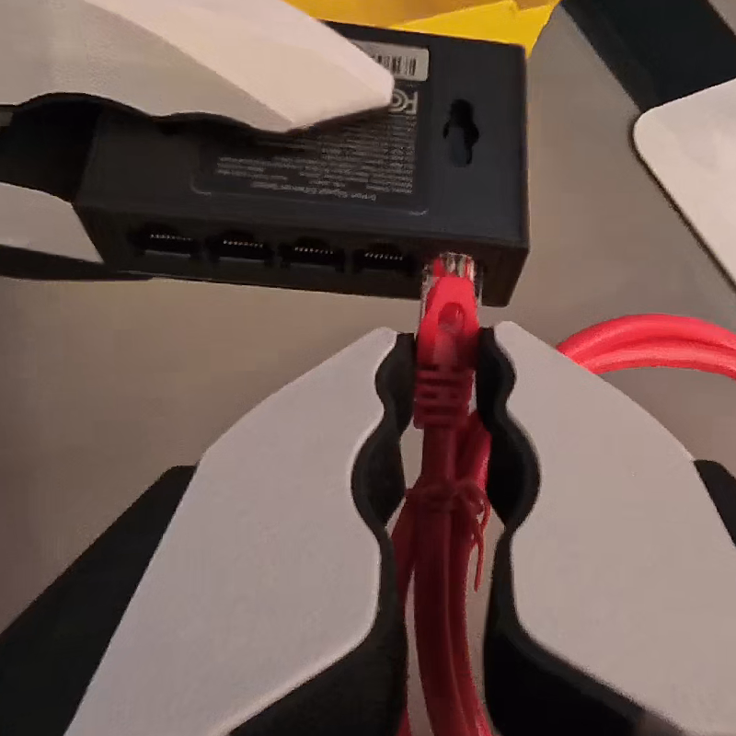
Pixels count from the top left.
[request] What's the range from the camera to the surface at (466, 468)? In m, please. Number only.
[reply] 0.141
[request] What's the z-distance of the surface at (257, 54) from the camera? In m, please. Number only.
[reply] 0.134
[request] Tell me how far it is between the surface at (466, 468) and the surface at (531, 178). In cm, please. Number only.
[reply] 34.9
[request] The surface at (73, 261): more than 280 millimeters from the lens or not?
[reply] No
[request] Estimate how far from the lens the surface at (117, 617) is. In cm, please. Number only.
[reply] 7.8
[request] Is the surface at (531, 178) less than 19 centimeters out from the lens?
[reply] No
